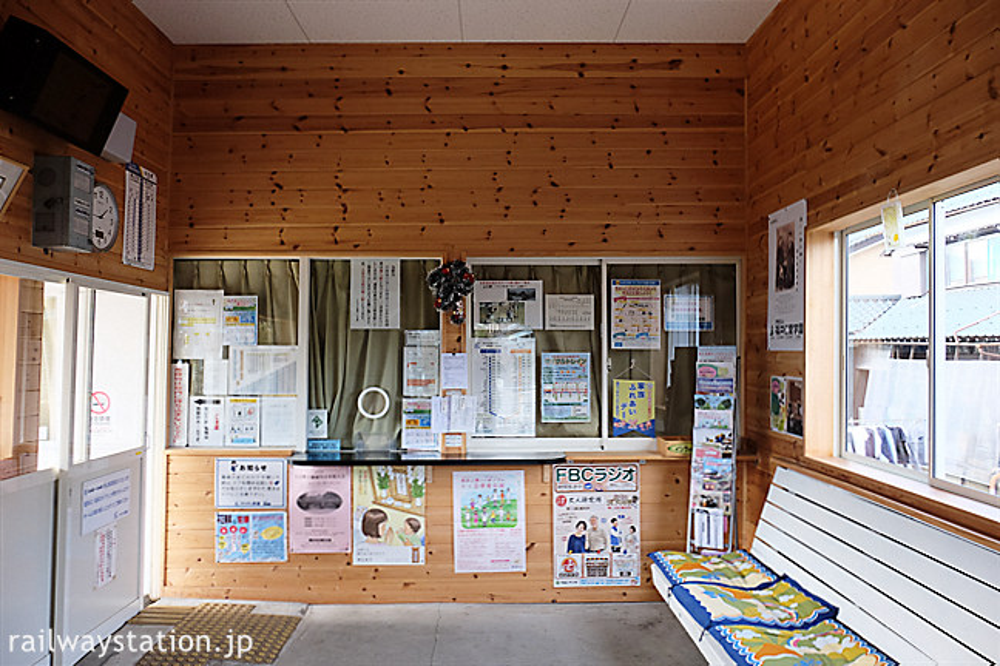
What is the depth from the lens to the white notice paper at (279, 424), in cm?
403.9
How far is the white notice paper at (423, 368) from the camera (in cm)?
405.1
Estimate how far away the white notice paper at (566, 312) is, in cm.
406.6
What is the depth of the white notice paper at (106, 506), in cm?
340.0
